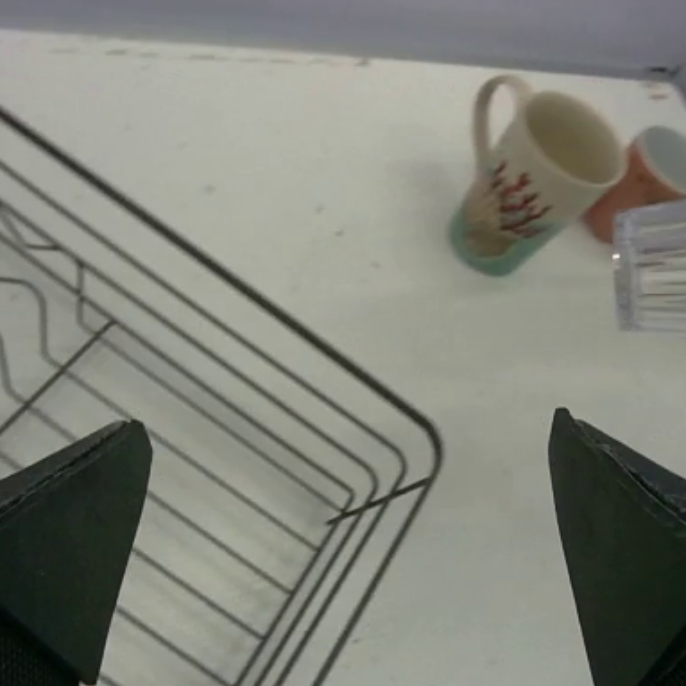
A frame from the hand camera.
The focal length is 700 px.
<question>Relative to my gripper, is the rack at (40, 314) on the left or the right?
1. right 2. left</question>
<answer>2.</answer>
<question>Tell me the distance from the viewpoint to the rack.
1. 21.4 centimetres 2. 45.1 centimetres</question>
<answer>2.</answer>
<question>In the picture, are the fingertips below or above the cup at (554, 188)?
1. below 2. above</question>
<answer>1.</answer>
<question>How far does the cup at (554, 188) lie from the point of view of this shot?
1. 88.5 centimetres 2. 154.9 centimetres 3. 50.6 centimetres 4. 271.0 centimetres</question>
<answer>3.</answer>
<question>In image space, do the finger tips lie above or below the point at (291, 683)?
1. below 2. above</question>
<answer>2.</answer>
